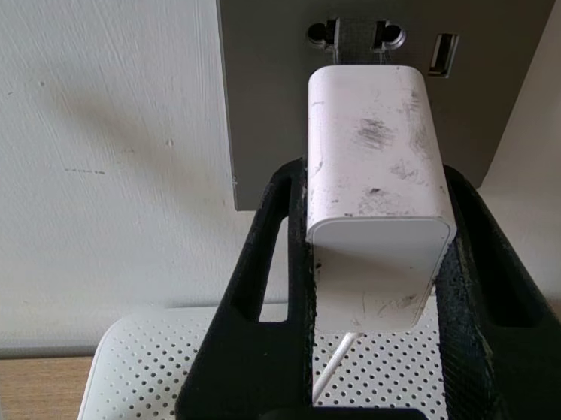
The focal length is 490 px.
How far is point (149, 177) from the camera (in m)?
0.17
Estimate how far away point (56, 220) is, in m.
0.18
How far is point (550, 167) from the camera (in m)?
0.18
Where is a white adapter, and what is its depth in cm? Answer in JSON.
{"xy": [380, 222], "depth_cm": 9.6}
